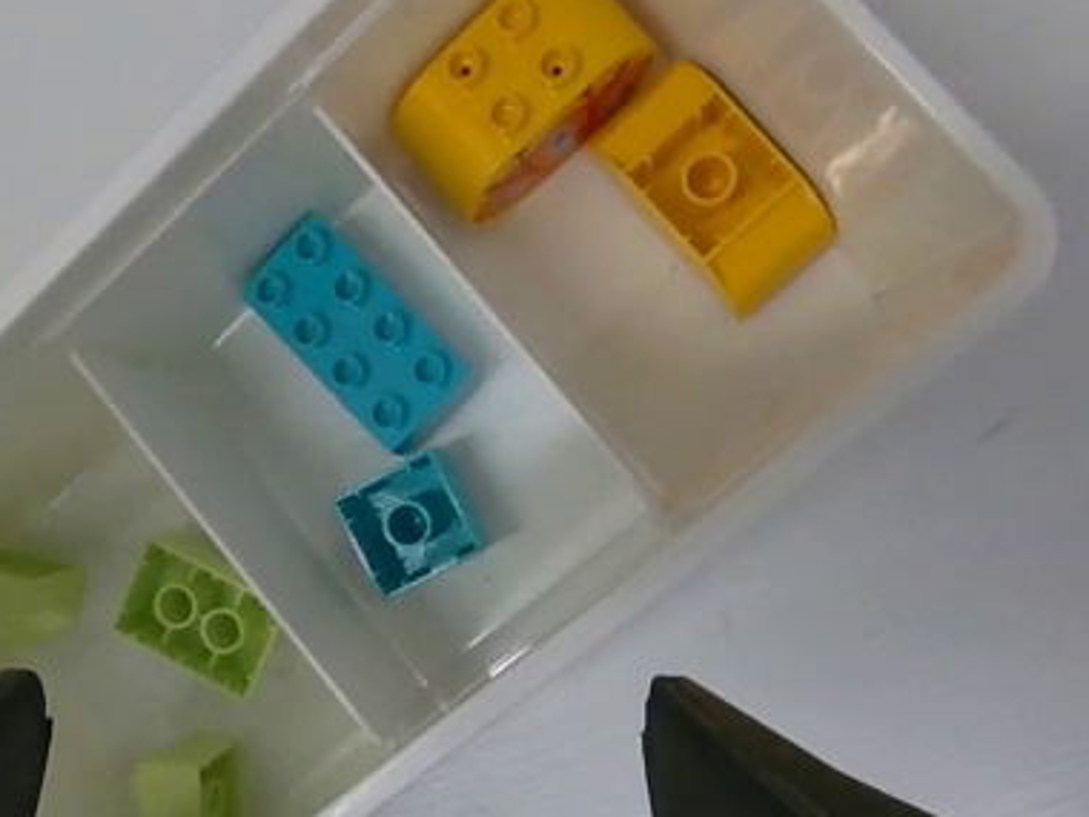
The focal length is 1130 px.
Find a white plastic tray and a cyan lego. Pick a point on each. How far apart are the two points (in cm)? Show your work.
White plastic tray: at (118, 408), depth ≈ 28.4 cm
Cyan lego: at (316, 290), depth ≈ 30.9 cm
Difference across the image ≈ 6.0 cm
Depth difference = 30.9 - 28.4 = 2.5 cm
Straight-line distance = sqrt(difference across the image^2 + depth difference^2) = sqrt(6.0^2 + 2.5^2) = 6.5 cm
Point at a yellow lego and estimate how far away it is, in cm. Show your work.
Location: (545, 64)
Edge pixels: (431, 173), (612, 1)
Apparent size = sqrt((612 - 431)^2 + (173 - 1)^2) = 250 px
Physical size ≈ 5.9 cm
Distance = focal length * physical size / apparent size = 1130 * 5.9 / 250 = 26.7 cm
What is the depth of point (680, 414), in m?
0.310
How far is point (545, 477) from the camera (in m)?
0.322
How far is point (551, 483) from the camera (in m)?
0.321
